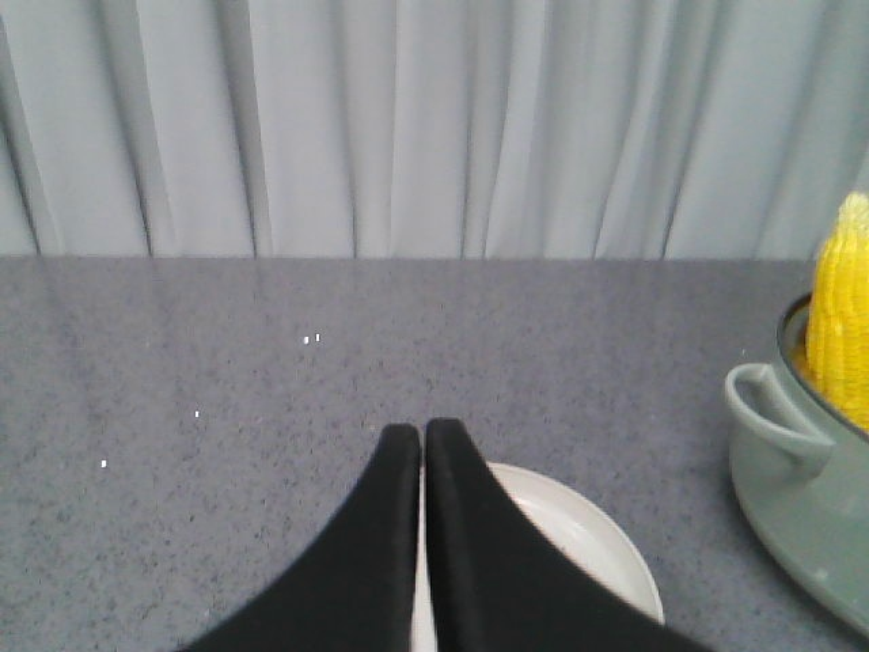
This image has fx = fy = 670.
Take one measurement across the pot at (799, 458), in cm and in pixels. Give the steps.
True size ≈ 17.2 cm
Edges: (789, 308), (809, 592)
Size in the image = √((809 − 789)² + (592 − 308)²) = 285 px
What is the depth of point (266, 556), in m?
0.44
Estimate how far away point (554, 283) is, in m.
0.76
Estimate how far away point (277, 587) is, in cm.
6.9
